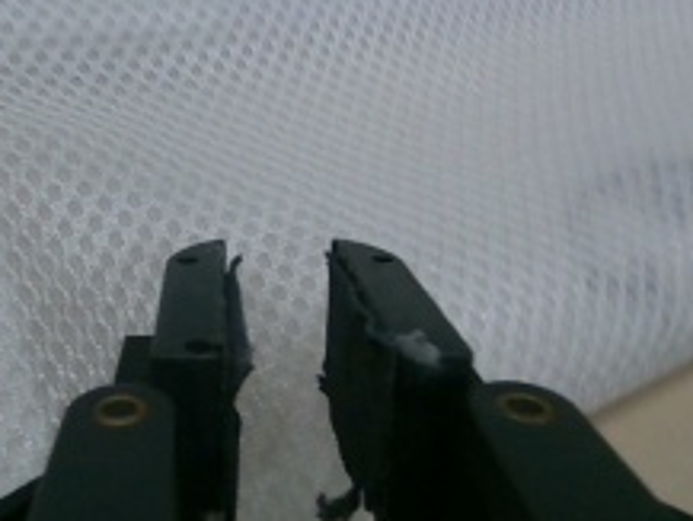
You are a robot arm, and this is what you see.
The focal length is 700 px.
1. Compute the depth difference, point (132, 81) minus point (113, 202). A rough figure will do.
With point (113, 202) set to zero depth, point (132, 81) sits at 1 in.
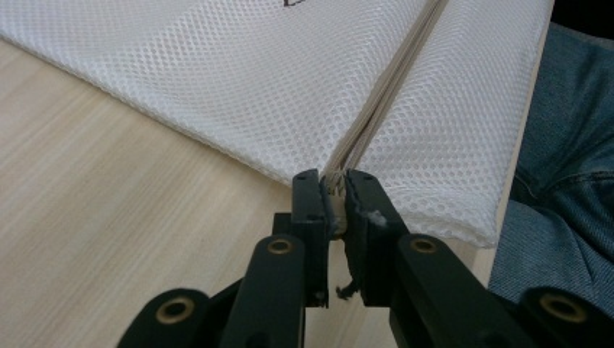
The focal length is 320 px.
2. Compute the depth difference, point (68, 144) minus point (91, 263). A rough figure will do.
With point (91, 263) set to zero depth, point (68, 144) sits at 1 in.
